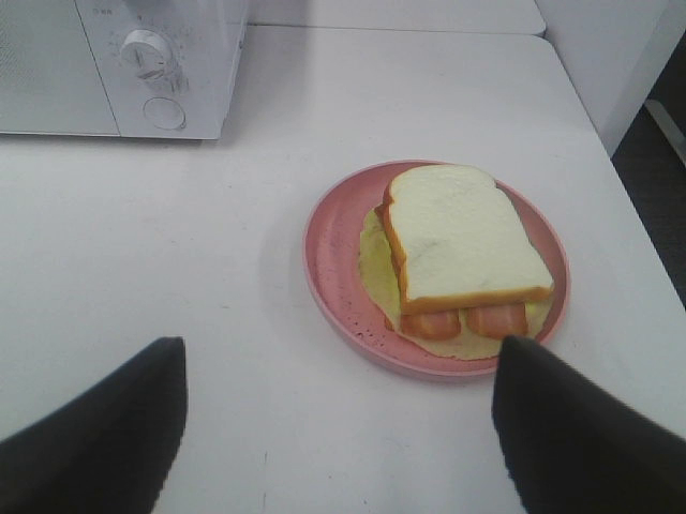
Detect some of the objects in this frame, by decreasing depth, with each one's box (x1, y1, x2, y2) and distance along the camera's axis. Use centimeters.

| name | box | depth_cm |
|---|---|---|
| pink plate | [303, 161, 569, 380] | 45.4 |
| yellow tortilla | [358, 210, 552, 360] | 41.0 |
| white bread slice | [379, 165, 553, 314] | 39.7 |

